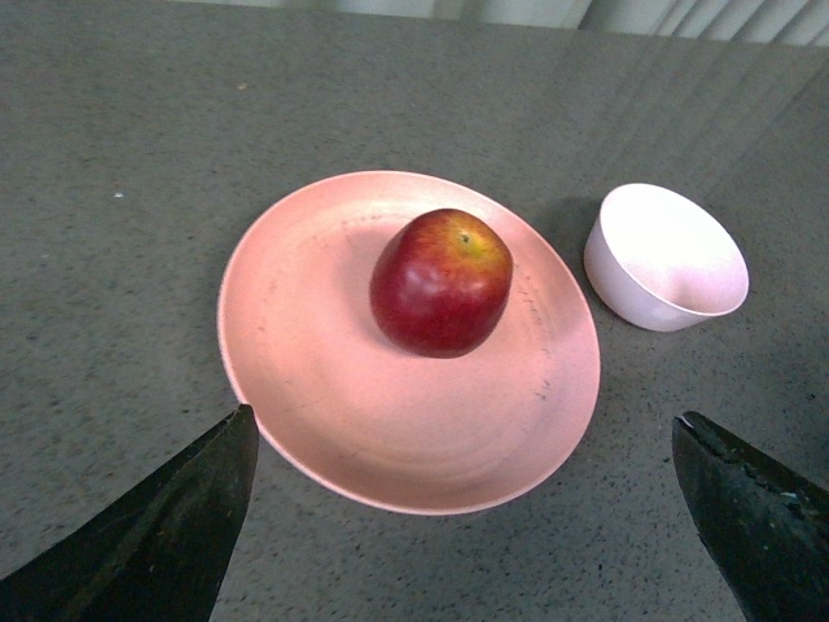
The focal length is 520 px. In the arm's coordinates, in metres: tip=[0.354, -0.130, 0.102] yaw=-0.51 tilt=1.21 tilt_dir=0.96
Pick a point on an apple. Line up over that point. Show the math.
Apple: at (442, 277)
Going straight down, the gripper lands at: (328, 595)
Error right in the image ≈ 0.031 m
Error up in the image ≈ 0.129 m
Image right, in the arm's axes = (cos(yaw), sin(yaw)) = (cos(-0.51), sin(-0.51)) = (0.873, -0.488)
Image up, in the arm's axes = (-sin(yaw), cos(yaw)) = (0.488, 0.873)
Move = error right × image right + error up × image up = 0.031 × (0.873, -0.488) + 0.129 × (0.488, 0.873) = (0.090, 0.097) m
Goal = tip + move = (0.354, -0.130) + (0.090, 0.097) = (0.444, -0.033) m
Length of the move = √(0.090² + 0.097²) = 0.132 m
Lined up before the move (within 0.02 m)? 0.132 ≥ 0.02, so no
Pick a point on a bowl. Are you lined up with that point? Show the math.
Bowl: at (663, 264)
Going straight down, the gripper lands at: (328, 595)
Error right in the image ≈ 0.242 m
Error up in the image ≈ 0.248 m
Image right, in the arm's axes = (cos(yaw), sin(yaw)) = (cos(-0.51), sin(-0.51)) = (0.873, -0.488)
Image up, in the arm's axes = (-sin(yaw), cos(yaw)) = (0.488, 0.873)
Move = error right × image right + error up × image up = 0.242 × (0.873, -0.488) + 0.248 × (0.488, 0.873) = (0.332, 0.098) m
Goal = tip + move = (0.354, -0.130) + (0.332, 0.098) = (0.686, -0.032) m
Length of the move = √(0.332² + 0.098²) = 0.346 m
Lined up (within 0.02 m)? 0.346 ≥ 0.02, so no
